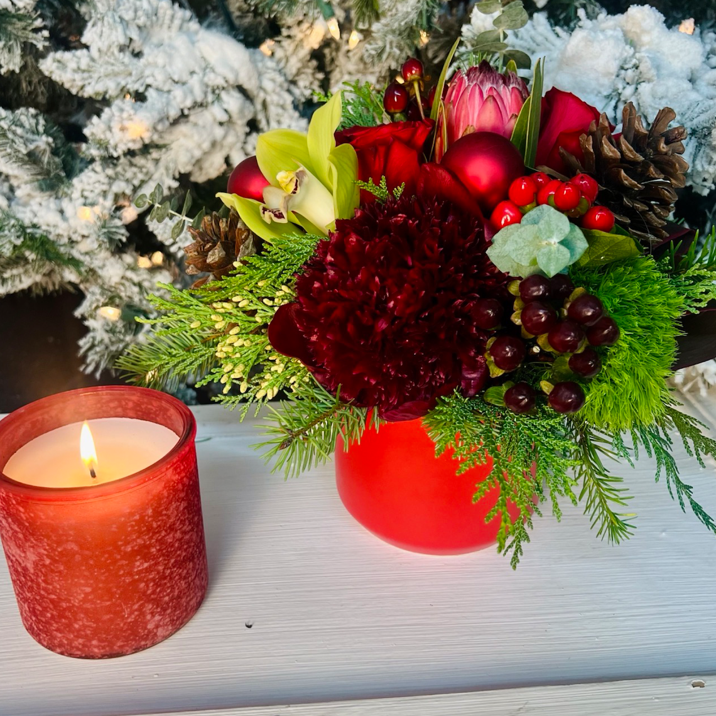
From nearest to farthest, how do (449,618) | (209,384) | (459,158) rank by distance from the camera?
(459,158) < (449,618) < (209,384)

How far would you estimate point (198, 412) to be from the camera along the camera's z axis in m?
0.73

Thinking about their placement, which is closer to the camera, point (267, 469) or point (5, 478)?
point (5, 478)

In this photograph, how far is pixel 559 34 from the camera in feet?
2.13

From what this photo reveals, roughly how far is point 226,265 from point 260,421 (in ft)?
0.91

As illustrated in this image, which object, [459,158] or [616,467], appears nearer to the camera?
[459,158]

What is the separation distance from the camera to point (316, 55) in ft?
2.29

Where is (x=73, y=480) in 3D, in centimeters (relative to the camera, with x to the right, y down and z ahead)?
(-19, 8, 46)

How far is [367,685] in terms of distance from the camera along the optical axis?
1.37 ft

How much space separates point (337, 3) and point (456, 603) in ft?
1.79

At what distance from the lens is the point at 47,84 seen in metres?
0.67

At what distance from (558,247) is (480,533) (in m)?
0.22

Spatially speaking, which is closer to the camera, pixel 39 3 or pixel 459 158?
pixel 459 158

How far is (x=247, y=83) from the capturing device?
0.68m

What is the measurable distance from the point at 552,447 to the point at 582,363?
58 millimetres

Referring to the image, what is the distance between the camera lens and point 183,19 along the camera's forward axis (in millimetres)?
648

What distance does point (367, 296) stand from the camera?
13.7 inches

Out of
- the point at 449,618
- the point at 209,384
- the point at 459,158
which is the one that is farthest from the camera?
the point at 209,384

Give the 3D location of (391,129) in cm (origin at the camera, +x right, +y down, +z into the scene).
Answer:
(2, -14, 42)

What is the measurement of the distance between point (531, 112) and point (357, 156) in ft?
0.34

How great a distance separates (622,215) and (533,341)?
0.09m

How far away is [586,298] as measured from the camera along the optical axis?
13.0 inches

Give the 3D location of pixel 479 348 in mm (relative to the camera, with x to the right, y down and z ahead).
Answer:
(63, -5, 367)
